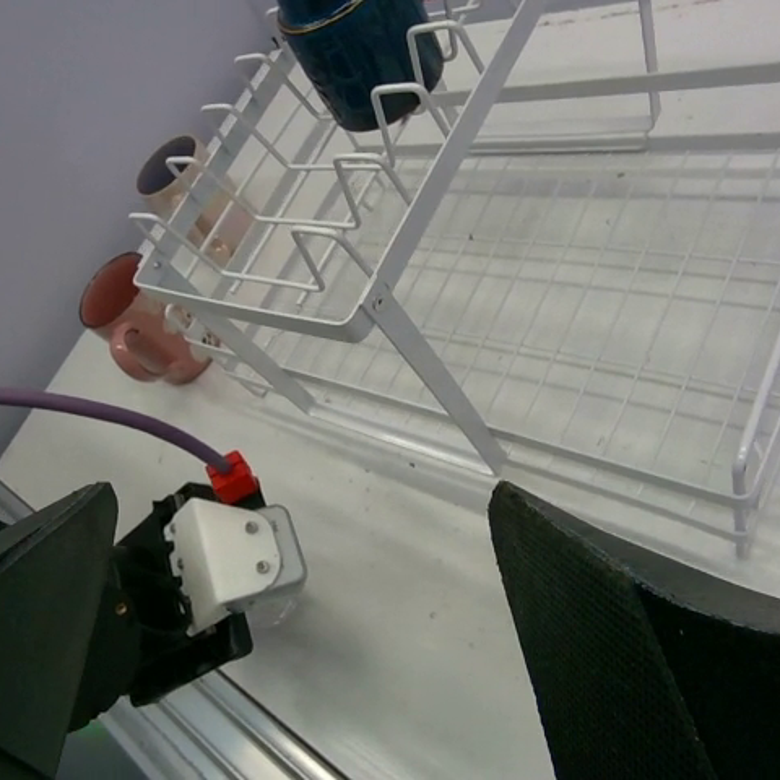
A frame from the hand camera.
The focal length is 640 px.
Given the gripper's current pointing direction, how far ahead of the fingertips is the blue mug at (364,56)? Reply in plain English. Estimated 22.7 cm.
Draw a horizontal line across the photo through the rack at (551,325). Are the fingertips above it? No.
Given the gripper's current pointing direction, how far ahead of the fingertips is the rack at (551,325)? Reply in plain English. Estimated 26.7 cm.
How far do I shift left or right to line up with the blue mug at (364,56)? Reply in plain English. 2.9 cm to the right or so.
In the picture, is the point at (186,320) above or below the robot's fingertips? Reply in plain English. The point at (186,320) appears above the robot's fingertips in the picture.
